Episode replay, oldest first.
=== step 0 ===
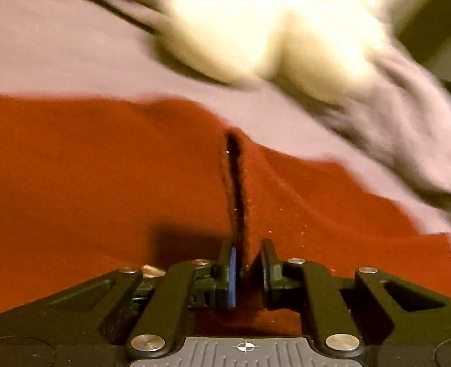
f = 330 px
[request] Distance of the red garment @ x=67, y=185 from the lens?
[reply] 0.214 m
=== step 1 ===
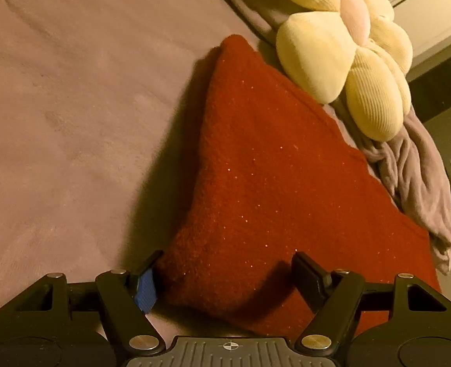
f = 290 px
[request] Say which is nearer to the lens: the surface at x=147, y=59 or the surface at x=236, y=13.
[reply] the surface at x=147, y=59
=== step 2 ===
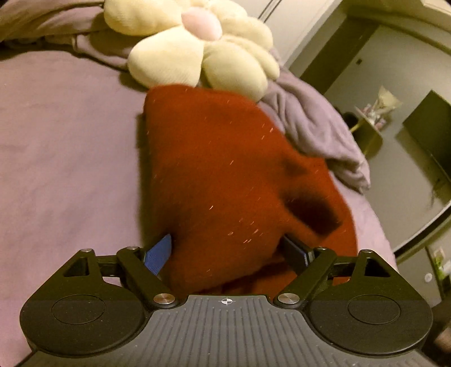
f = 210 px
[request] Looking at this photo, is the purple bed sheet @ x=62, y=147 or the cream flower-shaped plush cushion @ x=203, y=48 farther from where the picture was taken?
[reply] the cream flower-shaped plush cushion
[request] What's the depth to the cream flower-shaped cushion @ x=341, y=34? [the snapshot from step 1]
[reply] 0.448 m
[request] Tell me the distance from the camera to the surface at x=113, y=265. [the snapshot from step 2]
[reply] 0.084 m
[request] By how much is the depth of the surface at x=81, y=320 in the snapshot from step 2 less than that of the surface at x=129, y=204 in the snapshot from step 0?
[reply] 0.190 m
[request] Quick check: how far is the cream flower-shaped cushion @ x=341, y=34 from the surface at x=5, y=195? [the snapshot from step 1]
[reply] 0.534 m
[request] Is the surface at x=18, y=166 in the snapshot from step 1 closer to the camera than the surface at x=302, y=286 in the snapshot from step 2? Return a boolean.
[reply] false
